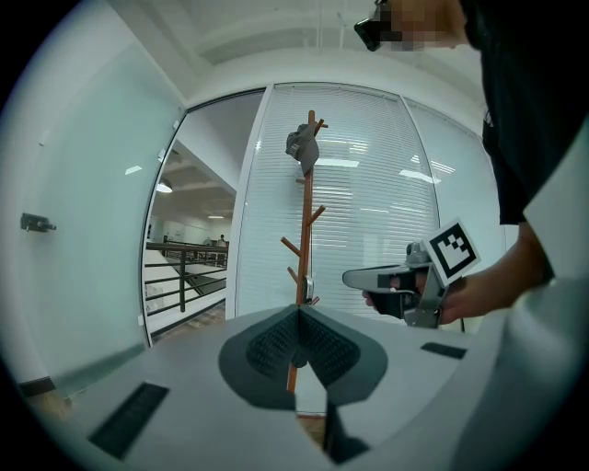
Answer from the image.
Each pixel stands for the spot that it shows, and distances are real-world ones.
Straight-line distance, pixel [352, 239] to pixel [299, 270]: 30 centimetres.
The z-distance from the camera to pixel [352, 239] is 60 centimetres.
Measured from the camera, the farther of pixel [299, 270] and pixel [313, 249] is pixel [313, 249].
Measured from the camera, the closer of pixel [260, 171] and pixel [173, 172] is pixel [260, 171].
